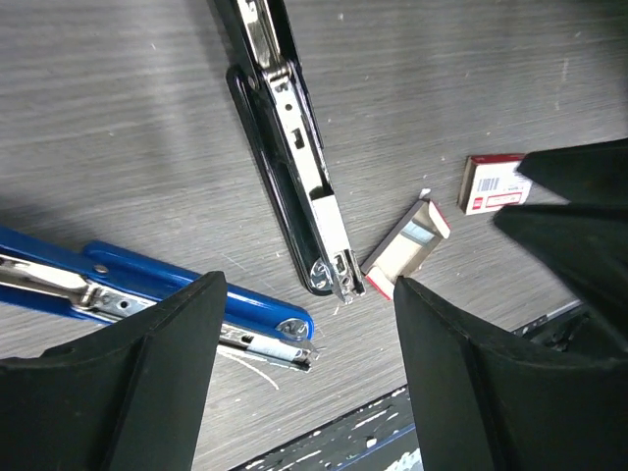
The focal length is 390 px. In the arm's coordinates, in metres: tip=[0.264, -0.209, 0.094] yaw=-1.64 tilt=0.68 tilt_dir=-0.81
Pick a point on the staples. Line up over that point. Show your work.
Staples: at (488, 184)
Spot straight below the gripper: (239, 215)
Gap right in the picture ~ 0.191 m
Gap up in the picture ~ -0.001 m
Picture right, in the arm's axes = (cos(yaw), sin(yaw)) = (cos(-1.64), sin(-1.64)) = (-0.069, -0.998)
Picture up, in the arm's axes = (-sin(yaw), cos(yaw)) = (0.998, -0.069)
Move = gap right * picture right + gap up * picture up = 0.191 * (-0.069, -0.998) + (-0.001) * (0.998, -0.069) = (-0.014, -0.191) m
New position = tip + move = (0.264, -0.209) + (-0.014, -0.191) = (0.250, -0.400) m
Length of the move = sqrt((-0.014)**2 + (-0.191)**2) = 0.192 m
Lined up to begin with (within 0.02 m)? 0.192 >= 0.02, so no
